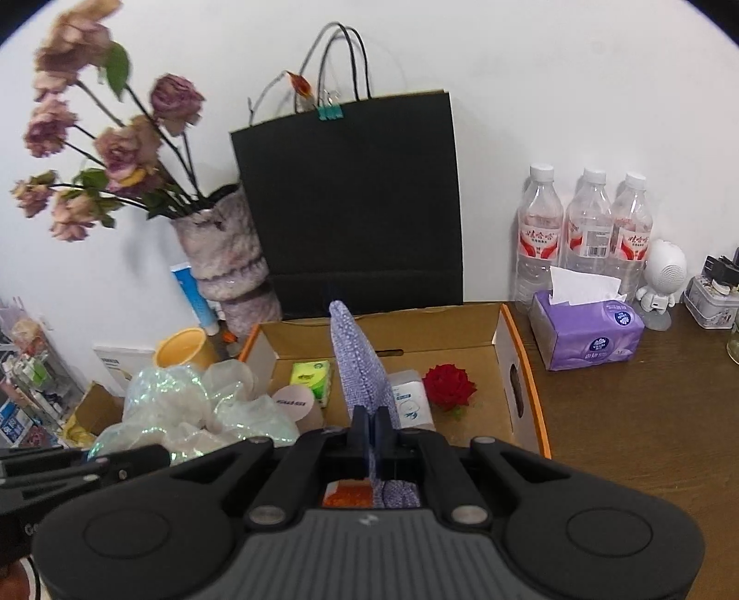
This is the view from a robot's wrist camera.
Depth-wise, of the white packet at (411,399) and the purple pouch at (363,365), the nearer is the purple pouch.
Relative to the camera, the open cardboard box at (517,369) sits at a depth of thirty-four centimetres.
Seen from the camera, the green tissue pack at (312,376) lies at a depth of forty-four centimetres.
